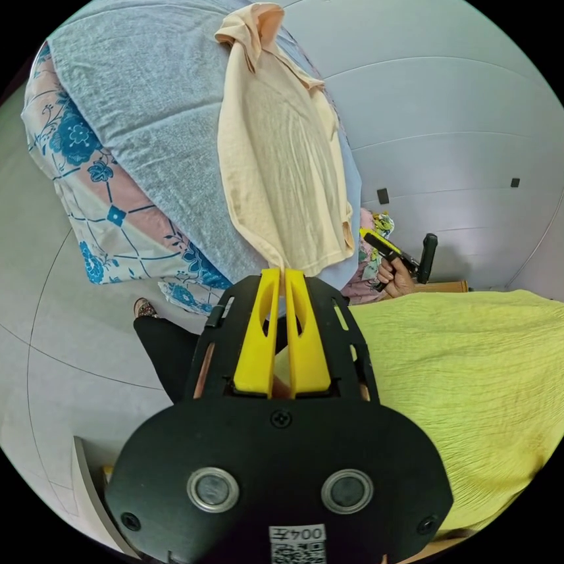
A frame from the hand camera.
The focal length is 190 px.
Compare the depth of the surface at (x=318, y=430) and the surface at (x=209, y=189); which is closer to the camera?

The surface at (x=318, y=430) is closer.

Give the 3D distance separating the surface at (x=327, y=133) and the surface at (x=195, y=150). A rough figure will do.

Somewhere around 33 in.

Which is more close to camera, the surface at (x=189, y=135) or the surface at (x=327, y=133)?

I'd say the surface at (x=189, y=135).

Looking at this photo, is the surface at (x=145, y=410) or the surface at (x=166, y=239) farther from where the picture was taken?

I'd go with the surface at (x=145, y=410).

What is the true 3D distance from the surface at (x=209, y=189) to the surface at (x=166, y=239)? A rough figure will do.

Around 4 in, point to point.

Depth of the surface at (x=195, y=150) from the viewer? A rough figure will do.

Depth: 8 in.

